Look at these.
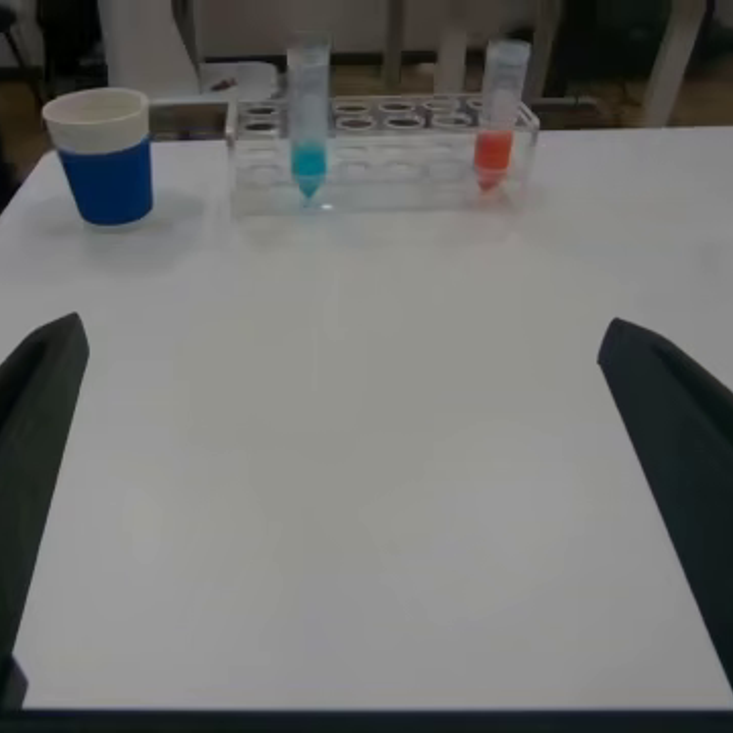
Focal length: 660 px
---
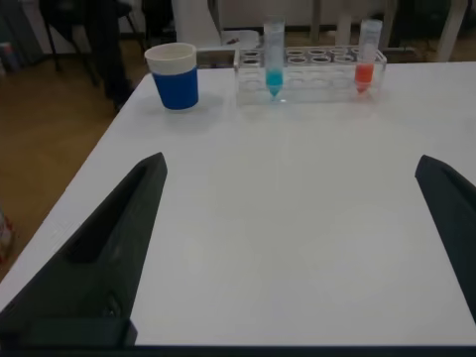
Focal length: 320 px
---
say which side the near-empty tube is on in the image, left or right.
right
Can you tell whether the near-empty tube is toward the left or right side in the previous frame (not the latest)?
right
